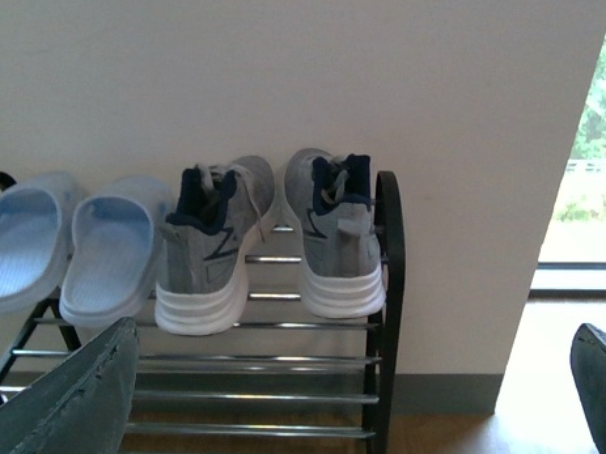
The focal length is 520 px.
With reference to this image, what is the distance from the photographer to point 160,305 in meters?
0.464

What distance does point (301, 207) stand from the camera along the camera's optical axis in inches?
18.48

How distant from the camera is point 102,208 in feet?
1.707

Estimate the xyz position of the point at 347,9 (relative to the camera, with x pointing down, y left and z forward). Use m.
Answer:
(-0.207, -0.042, 0.491)

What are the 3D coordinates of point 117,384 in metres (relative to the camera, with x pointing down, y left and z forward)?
(0.027, 0.032, 0.089)

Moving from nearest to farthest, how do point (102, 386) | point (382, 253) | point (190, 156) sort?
1. point (102, 386)
2. point (382, 253)
3. point (190, 156)

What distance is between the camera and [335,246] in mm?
431

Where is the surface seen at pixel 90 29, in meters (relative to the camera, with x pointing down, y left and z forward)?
(-0.197, 0.211, 0.518)

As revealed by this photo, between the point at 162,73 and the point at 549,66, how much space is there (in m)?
0.394

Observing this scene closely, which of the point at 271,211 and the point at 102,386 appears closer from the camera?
the point at 102,386

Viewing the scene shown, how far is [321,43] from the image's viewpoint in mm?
510

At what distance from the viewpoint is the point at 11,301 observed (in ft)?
1.592

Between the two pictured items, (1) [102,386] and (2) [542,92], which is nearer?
(1) [102,386]

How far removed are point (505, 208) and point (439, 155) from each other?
0.113 meters

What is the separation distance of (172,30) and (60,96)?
15.0cm

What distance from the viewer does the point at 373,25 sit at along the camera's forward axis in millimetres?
499

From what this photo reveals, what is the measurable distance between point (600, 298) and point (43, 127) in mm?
1295

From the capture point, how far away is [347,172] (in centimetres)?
43.6

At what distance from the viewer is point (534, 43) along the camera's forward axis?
0.504m

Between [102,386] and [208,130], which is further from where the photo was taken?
[208,130]

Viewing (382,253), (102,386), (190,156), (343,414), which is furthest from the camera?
(343,414)

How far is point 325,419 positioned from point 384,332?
48.5cm

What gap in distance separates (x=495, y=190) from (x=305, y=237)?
0.867 ft
